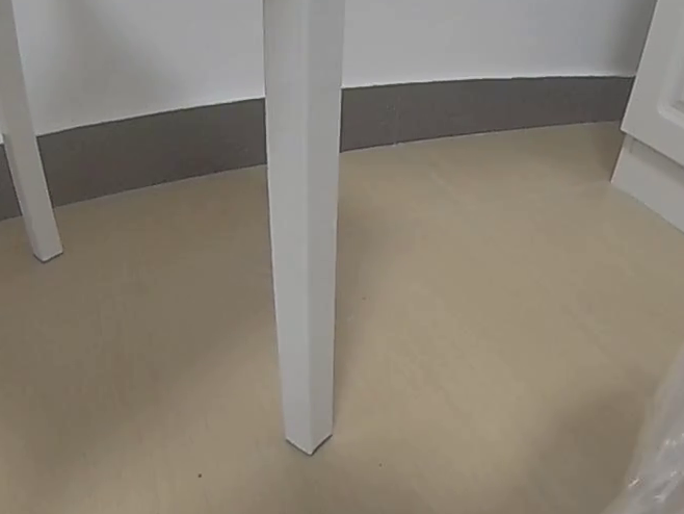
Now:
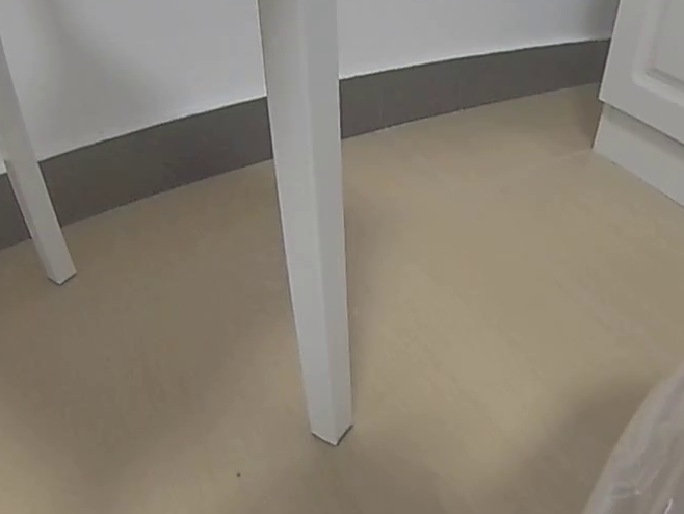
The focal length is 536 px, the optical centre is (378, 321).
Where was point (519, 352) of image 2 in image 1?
[518, 375]
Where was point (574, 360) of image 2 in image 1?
[577, 388]
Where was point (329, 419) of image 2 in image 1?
[305, 425]
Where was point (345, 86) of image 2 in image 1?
[356, 91]
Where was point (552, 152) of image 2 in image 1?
[568, 181]
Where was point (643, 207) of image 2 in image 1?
[657, 242]
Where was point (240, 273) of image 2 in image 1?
[231, 268]
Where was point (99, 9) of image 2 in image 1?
out of view
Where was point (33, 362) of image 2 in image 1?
[4, 337]
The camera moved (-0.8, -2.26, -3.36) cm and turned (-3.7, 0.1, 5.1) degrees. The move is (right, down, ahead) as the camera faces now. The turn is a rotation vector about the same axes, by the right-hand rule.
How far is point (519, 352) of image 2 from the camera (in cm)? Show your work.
Match in image 1: (518, 375)
Lens distortion: small
Corrected for the turn = (518, 375) rotated by (3.7, -0.1, -5.1) degrees = (519, 328)
Shift in y = 328 − 352 = -24 px
Pixels from centre = 328 − 321 = 7 px
Depth = (focal length × move down − pixels from centre × move ahead) ÷ shift = (536 × (-2.26) − 7 × (-3.36)) ÷ (-24) = (-1211.36 − (-23.52)) ÷ (-24) = -1187.84 ÷ (-24) = 49.5 cm
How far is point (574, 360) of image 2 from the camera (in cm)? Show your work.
Match in image 1: (577, 388)
Lens distortion: too large to triangulate
Depth by eye ≈ 48.3 cm
